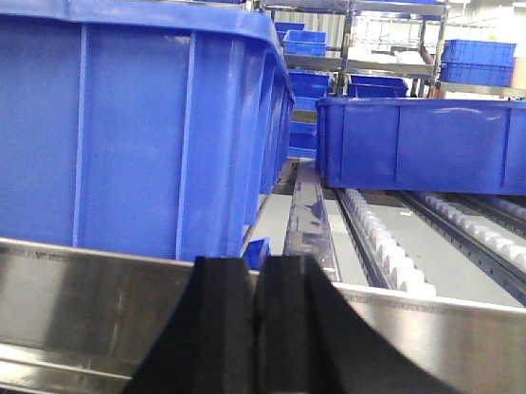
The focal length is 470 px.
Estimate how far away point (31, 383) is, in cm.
29.0
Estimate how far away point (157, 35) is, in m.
0.27
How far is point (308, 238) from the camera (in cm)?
37.1
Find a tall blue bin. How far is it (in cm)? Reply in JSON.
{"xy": [442, 145], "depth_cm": 83.3}
